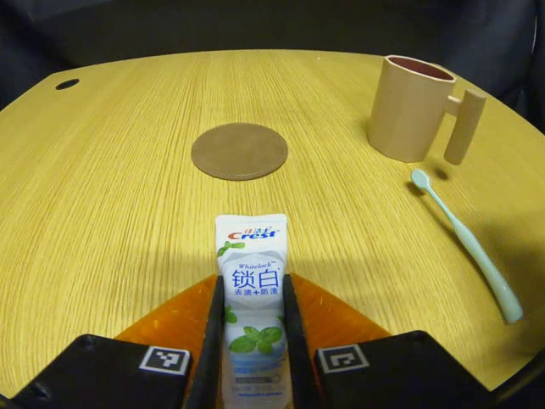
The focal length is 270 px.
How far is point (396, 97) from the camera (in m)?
0.20
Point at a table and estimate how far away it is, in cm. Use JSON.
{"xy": [55, 215], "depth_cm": 17.6}
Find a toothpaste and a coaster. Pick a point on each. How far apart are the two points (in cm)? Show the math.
Toothpaste: at (252, 283), depth ≈ 12.9 cm
Coaster: at (239, 151), depth ≈ 24.6 cm
Gap in the image plane ≈ 8.7 cm
Depth gap = 24.6 - 12.9 = 11.7 cm
Straight-line distance = sqrt(gap in the image plane^2 + depth gap^2) = sqrt(8.7^2 + 11.7^2) = 14.6 cm
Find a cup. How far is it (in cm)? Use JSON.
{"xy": [409, 109], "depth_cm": 20.2}
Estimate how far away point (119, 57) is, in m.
0.50
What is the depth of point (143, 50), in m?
0.50
